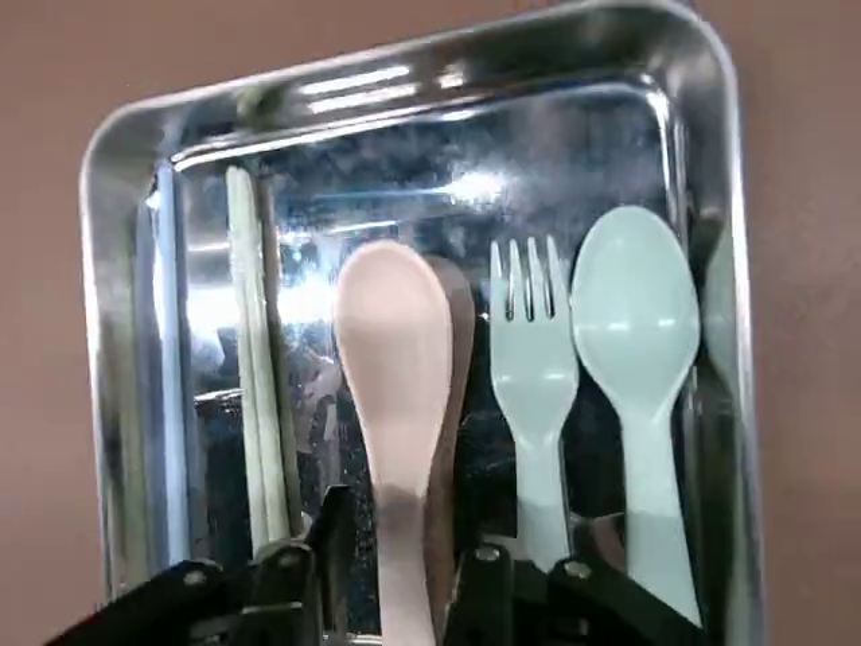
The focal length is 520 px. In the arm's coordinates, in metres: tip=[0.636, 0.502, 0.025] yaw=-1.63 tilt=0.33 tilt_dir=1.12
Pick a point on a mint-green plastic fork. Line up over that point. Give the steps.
Mint-green plastic fork: pixel (533, 357)
Where the gripper would land: (403, 507)
Gap right in the picture ≈ 0.038 m
Gap up in the picture ≈ 0.045 m
Picture right, in the arm's axes = (cos(yaw), sin(yaw)) = (cos(-1.63), sin(-1.63)) = (-0.059, -0.998)
Picture up, in the arm's axes = (-sin(yaw), cos(yaw)) = (0.998, -0.059)
Move = gap right × picture right + gap up × picture up = 0.038 × (-0.059, -0.998) + 0.045 × (0.998, -0.059) = (0.043, -0.041) m
Target = tip + move = (0.636, 0.502) + (0.043, -0.041) = (0.679, 0.461) m
Length of the move = √(0.043² + (-0.041)²) = 0.059 m
Lined up already (within 0.02 m)? 0.059 ≥ 0.02, so no
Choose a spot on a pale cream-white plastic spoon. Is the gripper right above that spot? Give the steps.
Pale cream-white plastic spoon: pixel (393, 316)
Where the gripper would land: (403, 507)
Gap right in the picture ≈ 0.006 m
Gap up in the picture ≈ 0.057 m
Picture right, in the arm's axes = (cos(yaw), sin(yaw)) = (cos(-1.63), sin(-1.63)) = (-0.059, -0.998)
Picture up, in the arm's axes = (-sin(yaw), cos(yaw)) = (0.998, -0.059)
Move = gap right × picture right + gap up × picture up = 0.006 × (-0.059, -0.998) + 0.057 × (0.998, -0.059) = (0.057, -0.009) m
Target = tip + move = (0.636, 0.502) + (0.057, -0.009) = (0.693, 0.493) m
Length of the move = √(0.057² + (-0.009)²) = 0.058 m
Lined up (within 0.02 m)? 0.058 ≥ 0.02, so no
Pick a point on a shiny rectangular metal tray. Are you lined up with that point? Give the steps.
Shiny rectangular metal tray: pixel (521, 127)
Where the gripper would land: (403, 507)
Gap right in the picture ≈ 0.035 m
Gap up in the picture ≈ 0.114 m
Picture right, in the arm's axes = (cos(yaw), sin(yaw)) = (cos(-1.63), sin(-1.63)) = (-0.059, -0.998)
Picture up, in the arm's axes = (-sin(yaw), cos(yaw)) = (0.998, -0.059)
Move = gap right × picture right + gap up × picture up = 0.035 × (-0.059, -0.998) + 0.114 × (0.998, -0.059) = (0.112, -0.042) m
Target = tip + move = (0.636, 0.502) + (0.112, -0.042) = (0.748, 0.460) m
Length of the move = √(0.112² + (-0.042)²) = 0.120 m
Lined up (within 0.02 m)? 0.120 ≥ 0.02, so no
